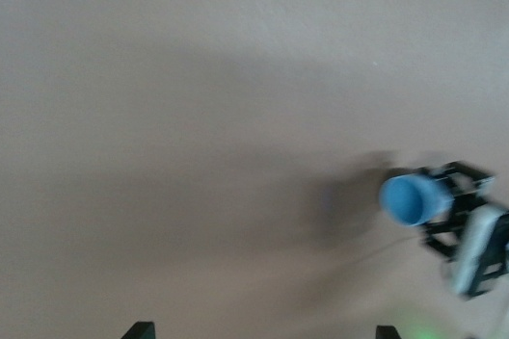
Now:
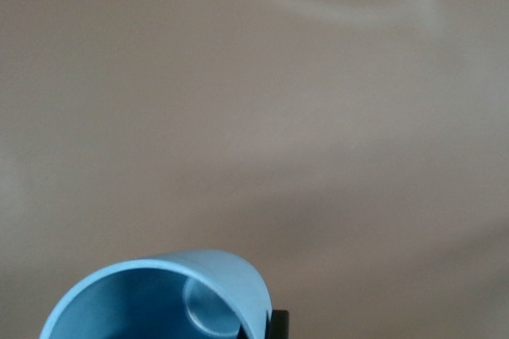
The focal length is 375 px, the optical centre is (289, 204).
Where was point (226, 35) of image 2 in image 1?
out of view
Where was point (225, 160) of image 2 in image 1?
[258, 30]
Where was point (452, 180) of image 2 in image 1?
[450, 128]
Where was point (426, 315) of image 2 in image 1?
[382, 240]
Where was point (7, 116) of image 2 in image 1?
out of view
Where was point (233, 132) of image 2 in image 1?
[275, 3]
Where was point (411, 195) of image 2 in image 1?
[411, 129]
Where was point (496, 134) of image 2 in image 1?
[504, 98]
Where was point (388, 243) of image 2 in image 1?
[376, 167]
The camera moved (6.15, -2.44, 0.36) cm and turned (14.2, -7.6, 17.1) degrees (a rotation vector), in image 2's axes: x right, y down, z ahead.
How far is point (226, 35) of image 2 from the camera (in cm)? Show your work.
Match in image 1: out of view, so can't triangulate
Estimated depth ≈ 45.5 cm
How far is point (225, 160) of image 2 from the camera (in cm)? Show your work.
Match in image 1: (258, 30)
Lens distortion: small
With the camera's turn undone = (258, 30) rotated by (-14.2, 7.6, -17.1) degrees = (275, 141)
Disparity in x = 275 − 225 = 50 px
Pixels from centre = 275 − 289 = -14 px
Depth = (focal length × move right − pixels from centre × move ahead) ÷ disparity = (375 × 6.15 − (-14) × 0.36) ÷ 50 = (2306.25 − (-5.04)) ÷ 50 = 2311.29 ÷ 50 = 46.2 cm
